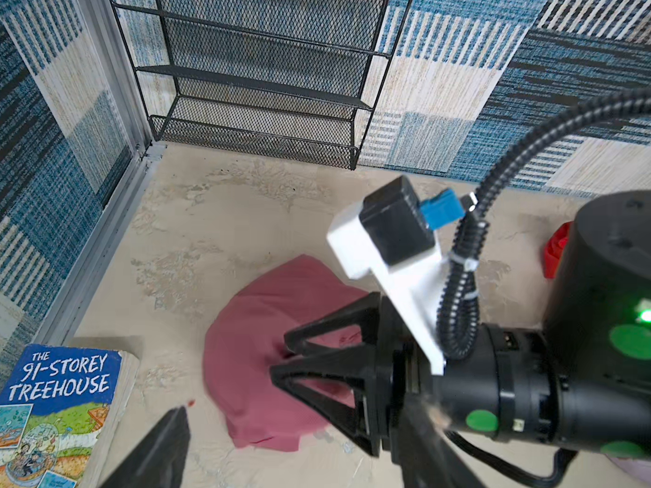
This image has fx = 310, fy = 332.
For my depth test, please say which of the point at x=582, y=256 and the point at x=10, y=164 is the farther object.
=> The point at x=10, y=164 is further away.
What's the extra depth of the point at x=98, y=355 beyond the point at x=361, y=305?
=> Just about 10.7cm.
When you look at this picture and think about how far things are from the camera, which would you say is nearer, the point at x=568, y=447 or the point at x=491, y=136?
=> the point at x=568, y=447
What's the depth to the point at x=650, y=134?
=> 62.9cm or so.
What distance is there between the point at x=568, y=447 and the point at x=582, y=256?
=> Roughly 9.9cm.
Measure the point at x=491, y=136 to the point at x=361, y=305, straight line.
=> Close to 55.0cm.
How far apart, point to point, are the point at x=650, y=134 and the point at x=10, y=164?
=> Straight line: 100.1cm.
